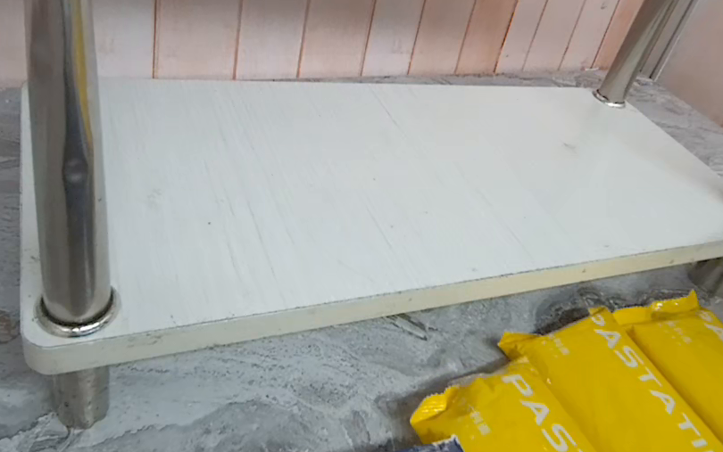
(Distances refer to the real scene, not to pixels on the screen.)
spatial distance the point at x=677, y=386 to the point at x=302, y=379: 22.3 centimeters
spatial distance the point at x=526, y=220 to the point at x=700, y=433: 13.9 centimeters
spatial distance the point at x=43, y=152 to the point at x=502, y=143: 30.7 centimeters
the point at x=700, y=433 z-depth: 32.4 centimeters
